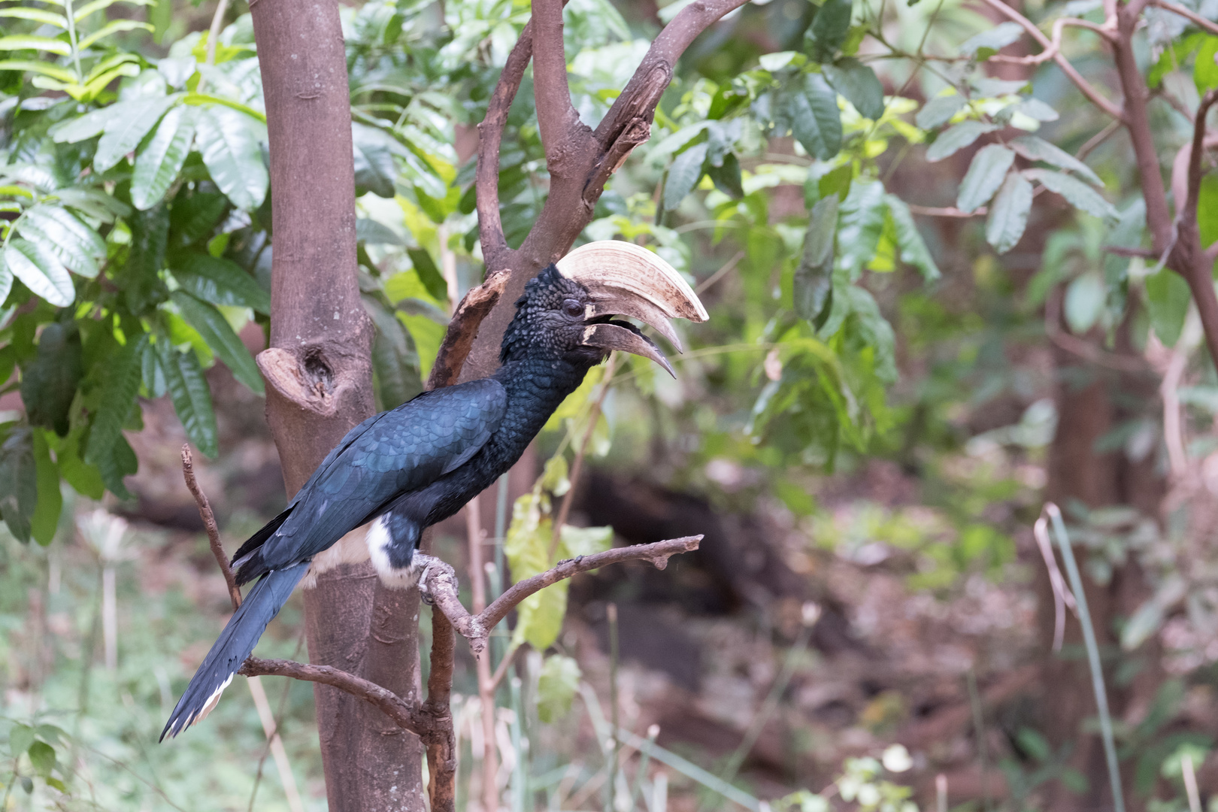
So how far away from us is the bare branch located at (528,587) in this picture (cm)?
The distance between the lens and the bare branch located at (528,587) is 112.0cm.

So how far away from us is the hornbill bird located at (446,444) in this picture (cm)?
The distance between the lens and the hornbill bird located at (446,444) is 131.2cm.

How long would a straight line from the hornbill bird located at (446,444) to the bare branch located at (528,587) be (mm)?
The direct distance between the hornbill bird located at (446,444) and the bare branch located at (528,587) works out to 238mm.

